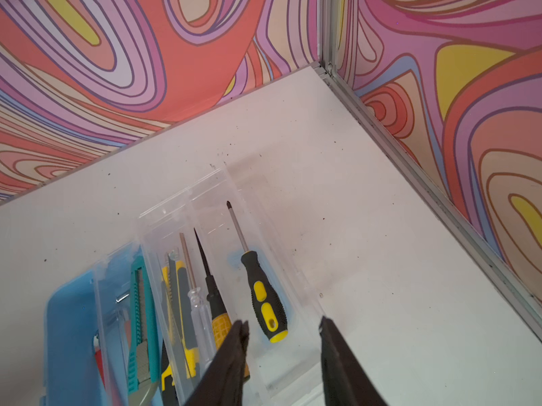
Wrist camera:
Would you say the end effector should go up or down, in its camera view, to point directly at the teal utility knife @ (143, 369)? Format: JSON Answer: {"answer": "down"}
